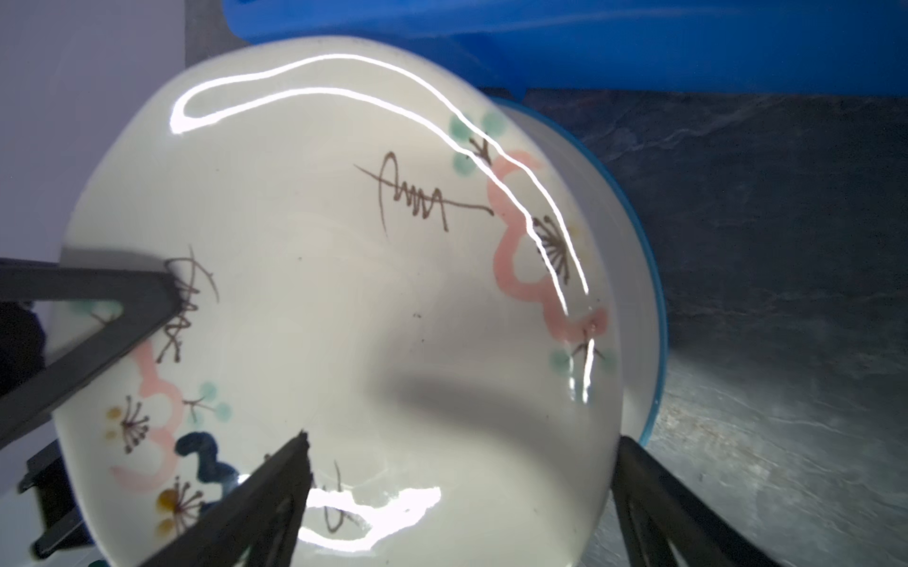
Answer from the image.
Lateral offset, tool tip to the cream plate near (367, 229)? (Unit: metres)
0.032 left

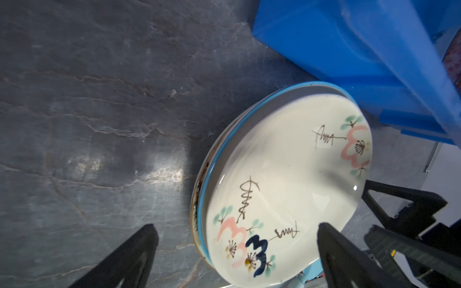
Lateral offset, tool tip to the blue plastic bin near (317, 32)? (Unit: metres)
0.051 right

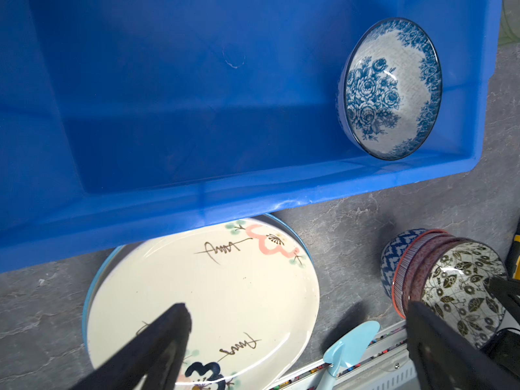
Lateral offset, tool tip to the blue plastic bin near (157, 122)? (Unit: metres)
0.116 left

